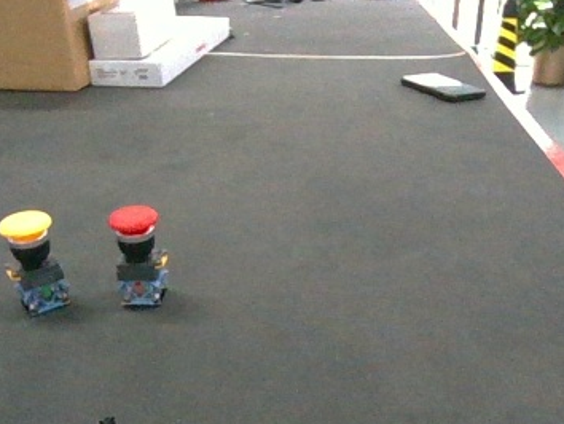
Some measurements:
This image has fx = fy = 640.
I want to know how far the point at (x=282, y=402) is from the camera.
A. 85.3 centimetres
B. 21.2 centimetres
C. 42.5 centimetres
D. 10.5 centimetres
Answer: C. 42.5 centimetres
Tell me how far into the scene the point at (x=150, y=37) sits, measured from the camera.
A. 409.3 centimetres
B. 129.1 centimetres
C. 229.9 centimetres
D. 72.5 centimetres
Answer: B. 129.1 centimetres
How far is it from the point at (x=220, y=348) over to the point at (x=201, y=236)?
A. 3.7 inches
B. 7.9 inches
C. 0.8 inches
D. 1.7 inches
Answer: B. 7.9 inches
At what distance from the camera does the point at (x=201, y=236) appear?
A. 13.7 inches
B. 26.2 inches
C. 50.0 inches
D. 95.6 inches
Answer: B. 26.2 inches
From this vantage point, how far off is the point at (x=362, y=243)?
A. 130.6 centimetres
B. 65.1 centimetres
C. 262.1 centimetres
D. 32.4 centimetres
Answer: B. 65.1 centimetres
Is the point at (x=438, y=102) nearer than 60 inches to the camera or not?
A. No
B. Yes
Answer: B. Yes
